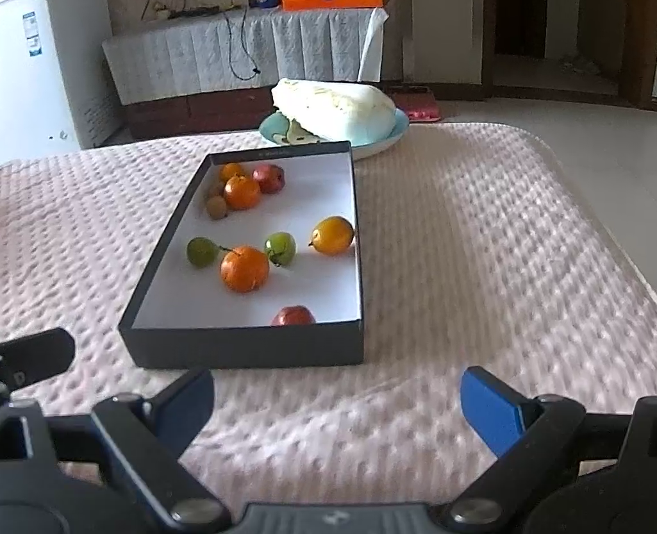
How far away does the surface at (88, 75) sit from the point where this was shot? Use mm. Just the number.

1854

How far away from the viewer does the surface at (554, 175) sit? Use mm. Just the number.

540

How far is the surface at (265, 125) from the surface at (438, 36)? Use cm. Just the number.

177

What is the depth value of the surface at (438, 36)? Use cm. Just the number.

205

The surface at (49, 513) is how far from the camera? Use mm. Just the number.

49

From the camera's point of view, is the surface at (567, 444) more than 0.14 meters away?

No

